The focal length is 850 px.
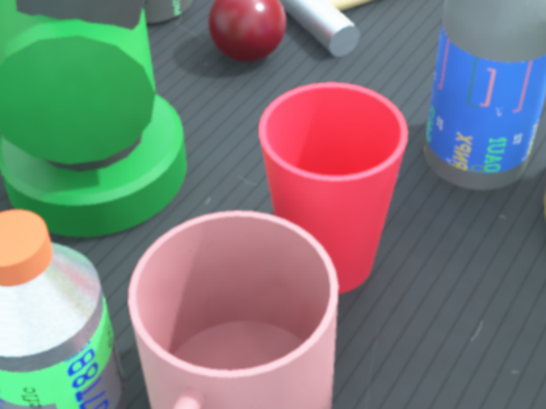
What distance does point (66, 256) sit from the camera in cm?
36.9

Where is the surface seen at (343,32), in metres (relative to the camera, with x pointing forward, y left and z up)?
(0.621, -0.052, 0.127)

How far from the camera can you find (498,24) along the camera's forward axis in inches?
17.82

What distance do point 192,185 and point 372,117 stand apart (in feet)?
0.469

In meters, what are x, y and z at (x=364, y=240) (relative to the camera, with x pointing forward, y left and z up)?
(0.449, -0.048, -0.019)

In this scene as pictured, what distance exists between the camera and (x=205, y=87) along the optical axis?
0.614 metres

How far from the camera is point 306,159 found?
478 millimetres

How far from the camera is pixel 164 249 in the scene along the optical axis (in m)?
0.399

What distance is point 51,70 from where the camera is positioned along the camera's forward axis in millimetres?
433

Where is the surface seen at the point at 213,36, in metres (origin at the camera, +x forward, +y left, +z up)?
(0.610, 0.043, 0.121)

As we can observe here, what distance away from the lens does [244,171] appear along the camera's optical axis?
55.3cm

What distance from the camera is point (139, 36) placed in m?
0.461

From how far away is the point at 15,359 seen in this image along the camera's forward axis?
1.165 ft
